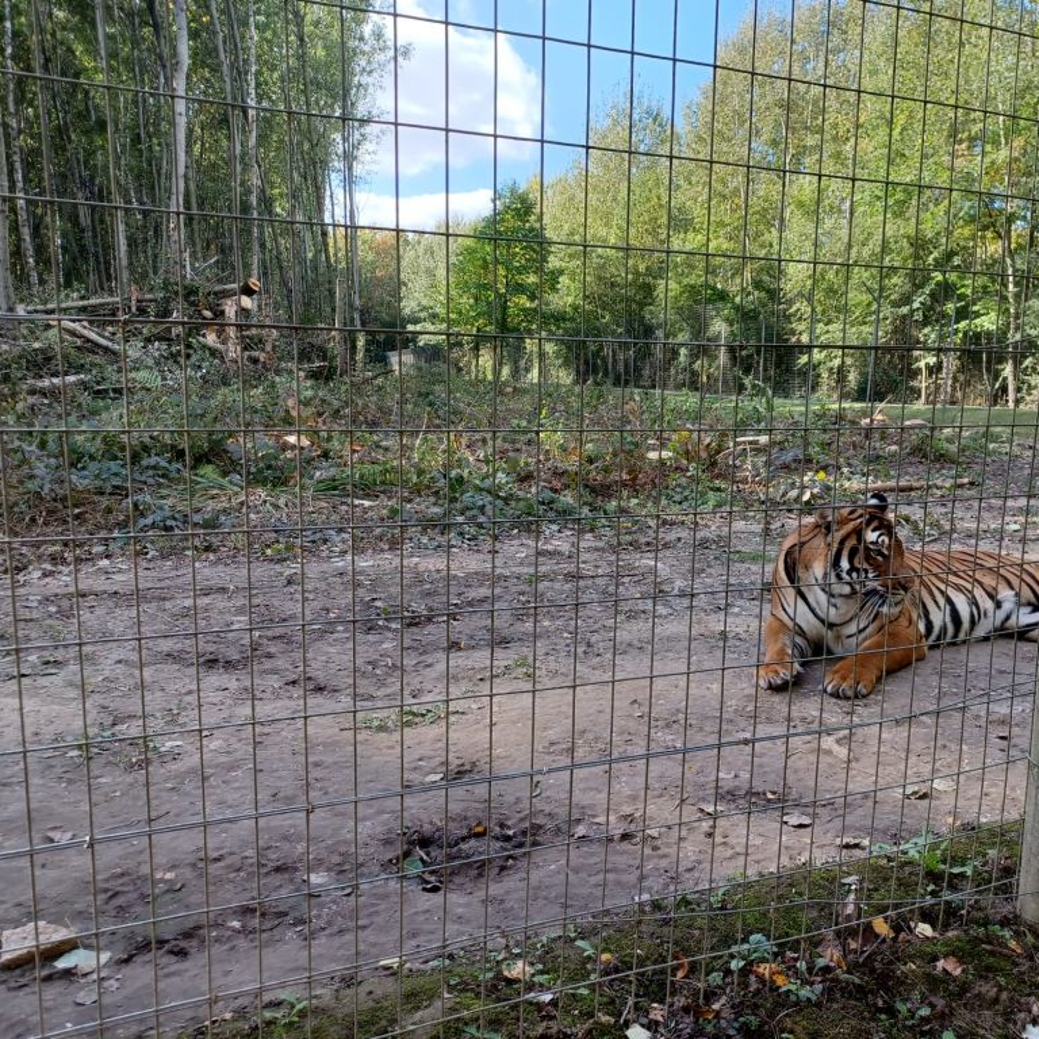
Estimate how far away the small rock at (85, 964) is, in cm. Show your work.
Opposite edges: (56, 958), (106, 966)
Physical span ~ 12.9 cm
Span in the image = sqrt((106 - 56)**2 + (966 - 958)**2) = 51 px
Focal length ~ 930 px
Distance = focal length * physical span / span in the image = 930 * 12.9 / 51 = 235.2 cm
